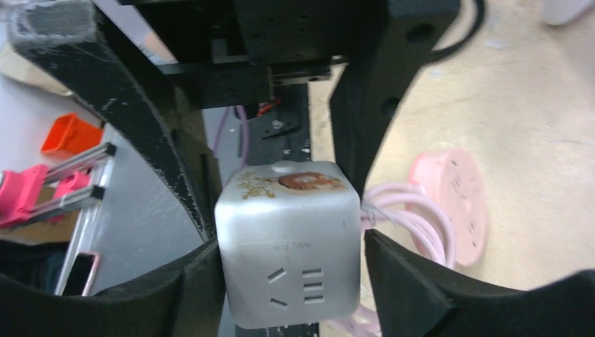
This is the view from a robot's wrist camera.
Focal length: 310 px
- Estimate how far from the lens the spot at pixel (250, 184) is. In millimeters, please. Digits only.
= 128
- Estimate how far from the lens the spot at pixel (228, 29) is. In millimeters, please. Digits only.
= 121
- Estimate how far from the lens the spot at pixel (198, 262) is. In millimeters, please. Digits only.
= 91
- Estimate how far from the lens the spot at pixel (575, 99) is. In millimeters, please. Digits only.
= 295
